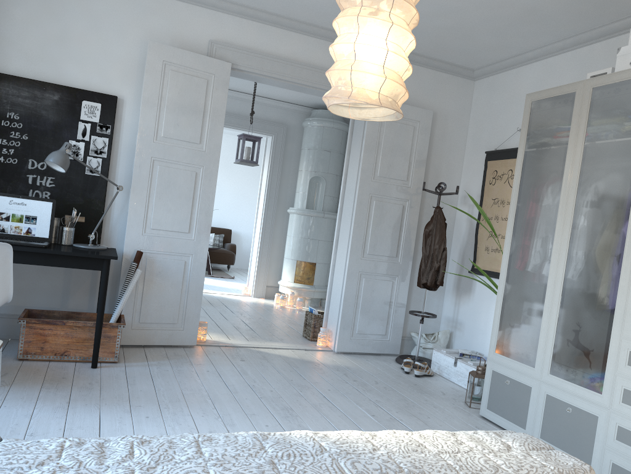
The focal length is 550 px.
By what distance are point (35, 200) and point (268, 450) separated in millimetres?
3174

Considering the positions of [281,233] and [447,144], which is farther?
[281,233]

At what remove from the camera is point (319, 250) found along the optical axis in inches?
296

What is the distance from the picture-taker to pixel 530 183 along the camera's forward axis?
6186 mm

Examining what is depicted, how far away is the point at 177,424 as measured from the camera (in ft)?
9.42

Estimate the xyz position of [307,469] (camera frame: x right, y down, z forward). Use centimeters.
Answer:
(-2, 47, 117)

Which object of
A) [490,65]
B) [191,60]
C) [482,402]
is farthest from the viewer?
[490,65]

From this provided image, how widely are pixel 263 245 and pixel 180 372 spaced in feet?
13.6

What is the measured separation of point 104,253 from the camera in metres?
3.69

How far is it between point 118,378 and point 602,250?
4182mm

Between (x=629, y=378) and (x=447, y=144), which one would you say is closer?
(x=629, y=378)

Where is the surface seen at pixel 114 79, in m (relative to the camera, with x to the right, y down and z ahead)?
(-1.54, -1.29, 4.20)

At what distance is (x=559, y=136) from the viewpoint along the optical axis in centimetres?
588

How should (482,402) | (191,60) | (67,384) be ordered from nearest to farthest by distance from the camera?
(67,384)
(482,402)
(191,60)

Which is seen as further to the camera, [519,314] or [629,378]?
[519,314]

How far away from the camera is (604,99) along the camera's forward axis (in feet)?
18.6

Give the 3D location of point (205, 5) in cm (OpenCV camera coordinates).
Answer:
(-88, -193, 437)

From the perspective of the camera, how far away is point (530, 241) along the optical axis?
586 cm

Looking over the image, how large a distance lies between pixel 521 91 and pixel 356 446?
424cm

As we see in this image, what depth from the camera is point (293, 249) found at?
7.57 meters

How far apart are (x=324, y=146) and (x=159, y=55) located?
3602 millimetres

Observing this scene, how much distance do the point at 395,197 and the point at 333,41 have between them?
4.92 feet

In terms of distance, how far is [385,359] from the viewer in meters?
5.03
